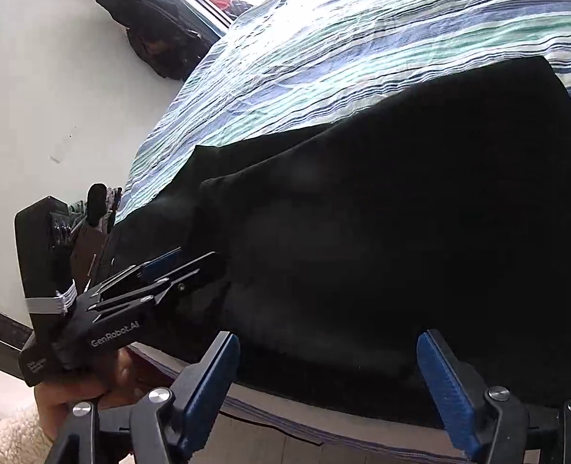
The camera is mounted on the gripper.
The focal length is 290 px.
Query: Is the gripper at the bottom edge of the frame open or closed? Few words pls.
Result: open, jaws apart
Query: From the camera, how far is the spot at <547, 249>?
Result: 0.082 metres
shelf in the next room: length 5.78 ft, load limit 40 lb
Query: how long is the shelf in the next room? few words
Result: 5.78 ft
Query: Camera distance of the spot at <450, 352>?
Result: 0.081 metres
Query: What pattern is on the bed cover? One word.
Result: stripes
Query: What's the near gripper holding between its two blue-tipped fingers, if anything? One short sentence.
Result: It isn't holding anything between its fingers.
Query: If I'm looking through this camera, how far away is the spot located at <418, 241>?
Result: 0.124 metres
